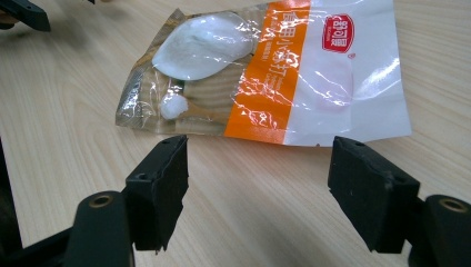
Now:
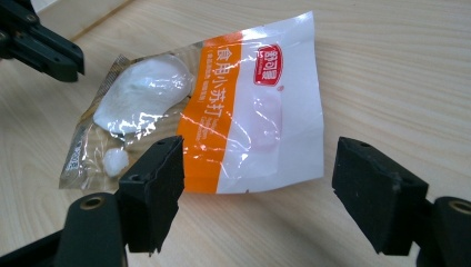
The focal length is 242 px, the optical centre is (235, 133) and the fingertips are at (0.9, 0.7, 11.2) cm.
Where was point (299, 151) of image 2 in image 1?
[375, 113]
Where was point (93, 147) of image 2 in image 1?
[149, 90]
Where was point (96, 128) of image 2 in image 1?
[155, 72]
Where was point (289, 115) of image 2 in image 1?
[361, 81]
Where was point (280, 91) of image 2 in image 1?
[351, 59]
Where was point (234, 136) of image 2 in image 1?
[300, 95]
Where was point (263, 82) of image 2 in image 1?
[333, 49]
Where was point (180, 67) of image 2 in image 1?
[242, 26]
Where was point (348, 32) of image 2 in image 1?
[420, 14]
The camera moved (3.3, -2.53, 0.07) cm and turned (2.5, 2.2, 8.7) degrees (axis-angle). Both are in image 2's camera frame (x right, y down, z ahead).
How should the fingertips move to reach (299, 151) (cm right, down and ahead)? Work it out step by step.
In image 1: (375, 113)
Lens distortion: small
With the camera's turn undone = (375, 113) rotated by (-2.5, -2.2, -8.7) degrees = (359, 104)
Shift in x = 359 − 299 = 60 px
Pixels from centre = 359 − 235 = 124 px
Depth = (focal length × move right − pixels from centre × move ahead) ÷ shift = (242 × 3.3 − 124 × 0.07) ÷ 60 = (798.6 − 8.68) ÷ 60 = 789.92 ÷ 60 = 13.2 cm
Right of the camera = (x − centre x) × depth ÷ focal length = (299 − 235) × 13.2 ÷ 242 = 3.5 cm
Down from the camera = (y − centre y) × depth ÷ focal length = (151 − 133) × 13.2 ÷ 242 = 1.0 cm
From the fingertips = (right, down, depth) − fingertips = (3.5, 1.0, 13.2) − (0.9, 0.7, 11.2) = (2.6, 0.3, 2.0) cm
Between the fingers? no
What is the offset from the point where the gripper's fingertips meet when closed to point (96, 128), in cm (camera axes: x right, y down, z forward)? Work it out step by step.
In image 1: (155, 72)
Lens distortion: small
With the camera's turn undone = (155, 72) rotated by (-2.5, -2.2, -8.7) degrees = (138, 96)
Shift in x = 138 − 96 = 42 px
Pixels from centre = 138 − 235 = -97 px
Depth = (focal length × move right − pixels from centre × move ahead) ÷ shift = (242 × 3.3 − (-97) × 0.07) ÷ 42 = (798.6 − (-6.79)) ÷ 42 = 805.39 ÷ 42 = 19.2 cm
Right of the camera = (x − centre x) × depth ÷ focal length = (96 − 235) × 19.2 ÷ 242 = -11.0 cm
Down from the camera = (y − centre y) × depth ÷ focal length = (128 − 133) × 19.2 ÷ 242 = -0.4 cm
From the fingertips = (right, down, depth) − fingertips = (-11.0, -0.4, 19.2) − (0.9, 0.7, 11.2) = (-11.9, -1.1, 8.0) cm
Between the fingers? no
